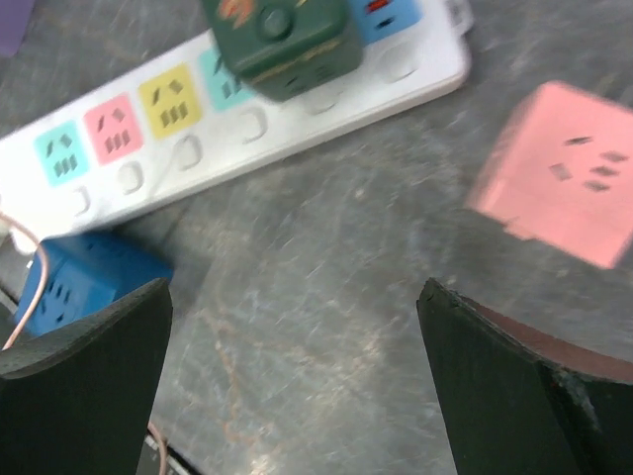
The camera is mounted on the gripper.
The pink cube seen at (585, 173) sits 17.6 cm from the camera.
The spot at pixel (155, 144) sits 24.9 cm from the camera.
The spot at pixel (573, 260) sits 23.4 cm from the camera.
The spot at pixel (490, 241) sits 24.2 cm from the camera.
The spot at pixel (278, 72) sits 18.4 cm from the camera.
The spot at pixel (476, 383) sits 10.2 cm from the camera.
